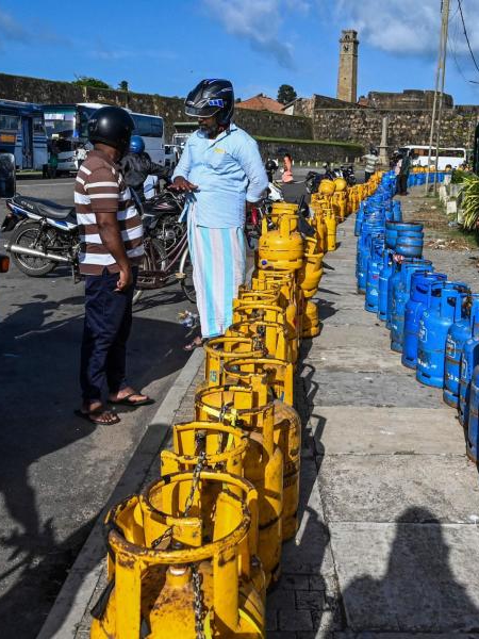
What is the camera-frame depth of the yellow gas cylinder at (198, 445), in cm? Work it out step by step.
Opposite edges: (161, 451), (246, 452)
True size across the view ≈ 29.7 cm
Apparent size = sqrt((246 - 161)^2 + (452 - 451)^2) = 85 px
Focal length ≈ 750 px
Depth = focal length * true size / apparent size = 750 * 29.7 / 85 = 262.1 cm
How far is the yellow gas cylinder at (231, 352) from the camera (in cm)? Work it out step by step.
Opposite edges: (204, 377), (261, 342)
True size across the view ≈ 34.1 cm
Apparent size = sqrt((261 - 204)^2 + (377 - 342)^2) = 67 px
Depth = focal length * true size / apparent size = 750 * 34.1 / 67 = 381.7 cm
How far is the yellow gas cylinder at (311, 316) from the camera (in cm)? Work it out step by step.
Opposite edges: (312, 299), (312, 338)
True size across the view ≈ 37.4 cm
Apparent size = 338 - 299 = 39 px
Depth = focal length * true size / apparent size = 750 * 37.4 / 39 = 719.2 cm
